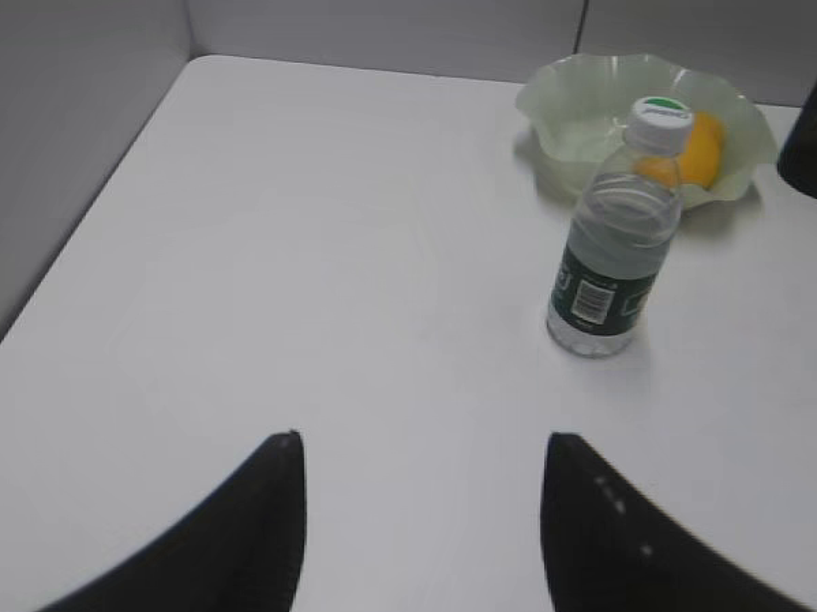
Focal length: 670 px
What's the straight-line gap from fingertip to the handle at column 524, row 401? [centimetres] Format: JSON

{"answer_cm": null}

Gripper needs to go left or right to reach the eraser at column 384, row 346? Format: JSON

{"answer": null}

